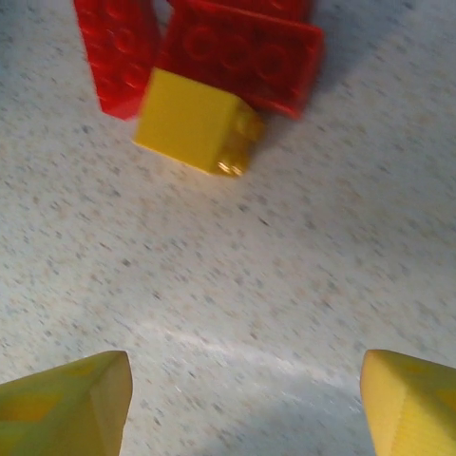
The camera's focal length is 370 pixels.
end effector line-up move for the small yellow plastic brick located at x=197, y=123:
left: 1.8 centimetres, then up: 4.6 centimetres
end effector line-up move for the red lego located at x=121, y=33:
left: 5.4 centimetres, then up: 7.9 centimetres
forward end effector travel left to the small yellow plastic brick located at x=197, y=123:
8.0 centimetres
